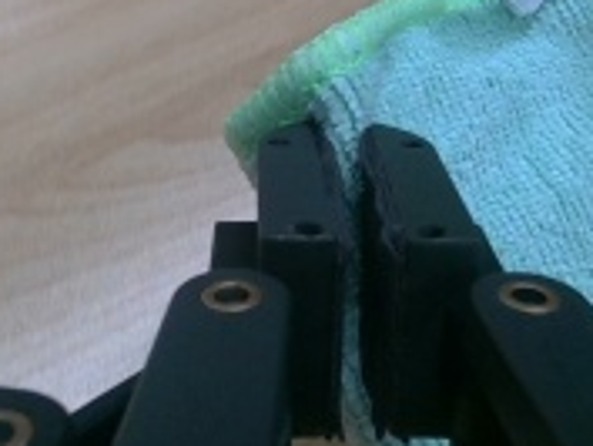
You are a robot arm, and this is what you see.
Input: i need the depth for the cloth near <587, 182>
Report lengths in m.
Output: 0.127 meters
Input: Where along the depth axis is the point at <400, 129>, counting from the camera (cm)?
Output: 11.2 centimeters
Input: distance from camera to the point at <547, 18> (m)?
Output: 0.129 meters
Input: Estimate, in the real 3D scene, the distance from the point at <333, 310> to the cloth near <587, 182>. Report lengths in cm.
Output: 6.7 centimeters
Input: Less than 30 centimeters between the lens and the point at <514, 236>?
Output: yep
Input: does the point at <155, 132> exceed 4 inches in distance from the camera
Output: yep
